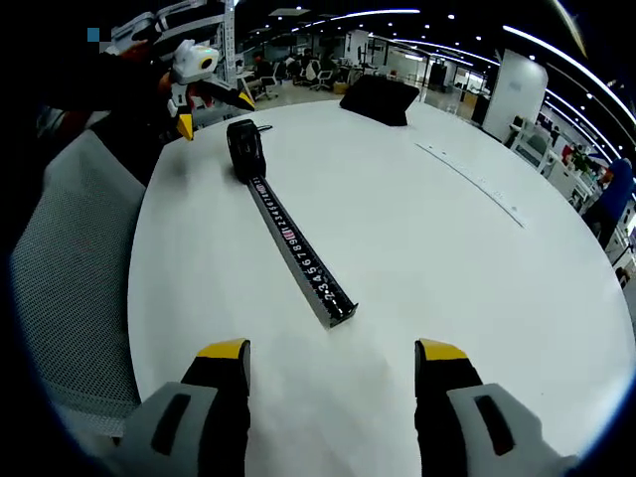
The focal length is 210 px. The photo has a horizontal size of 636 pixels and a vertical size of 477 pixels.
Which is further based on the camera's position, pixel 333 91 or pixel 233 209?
pixel 333 91

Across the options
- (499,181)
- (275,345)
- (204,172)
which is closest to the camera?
(275,345)

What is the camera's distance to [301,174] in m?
0.308

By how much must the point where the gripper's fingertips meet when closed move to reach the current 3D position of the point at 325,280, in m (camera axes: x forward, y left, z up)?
(0.051, 0.004, 0.031)

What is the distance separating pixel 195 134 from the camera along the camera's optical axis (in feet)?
1.579

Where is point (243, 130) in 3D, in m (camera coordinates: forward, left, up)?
(0.246, 0.113, 0.157)

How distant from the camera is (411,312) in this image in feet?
0.568

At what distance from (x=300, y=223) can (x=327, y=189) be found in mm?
74

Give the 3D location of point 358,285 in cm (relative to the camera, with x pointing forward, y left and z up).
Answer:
(19.1, -3.0, -3.8)

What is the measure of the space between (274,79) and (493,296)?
4.789m

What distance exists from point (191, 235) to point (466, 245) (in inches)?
13.67

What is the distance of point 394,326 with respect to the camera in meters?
0.166

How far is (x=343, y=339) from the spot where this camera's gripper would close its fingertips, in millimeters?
38

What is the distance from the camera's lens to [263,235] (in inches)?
8.96

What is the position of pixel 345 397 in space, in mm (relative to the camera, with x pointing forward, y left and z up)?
(128, -15, -115)

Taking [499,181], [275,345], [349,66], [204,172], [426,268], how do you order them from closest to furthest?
[275,345]
[426,268]
[204,172]
[499,181]
[349,66]

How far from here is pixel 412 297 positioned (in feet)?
0.601

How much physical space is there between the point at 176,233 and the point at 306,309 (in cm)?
20.1

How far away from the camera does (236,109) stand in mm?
873

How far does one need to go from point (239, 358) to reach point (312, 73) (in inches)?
224.77

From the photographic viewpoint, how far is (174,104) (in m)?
0.215

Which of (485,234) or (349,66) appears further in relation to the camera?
(349,66)

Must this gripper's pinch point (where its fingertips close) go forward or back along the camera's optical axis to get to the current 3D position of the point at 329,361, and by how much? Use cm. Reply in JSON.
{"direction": "forward", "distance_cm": 2.1}

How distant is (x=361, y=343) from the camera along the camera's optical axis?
0.514 feet

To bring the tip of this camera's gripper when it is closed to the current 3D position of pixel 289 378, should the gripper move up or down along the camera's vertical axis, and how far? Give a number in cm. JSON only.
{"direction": "down", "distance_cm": 4.1}

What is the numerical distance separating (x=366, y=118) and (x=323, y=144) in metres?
0.239

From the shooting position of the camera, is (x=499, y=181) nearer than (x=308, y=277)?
No
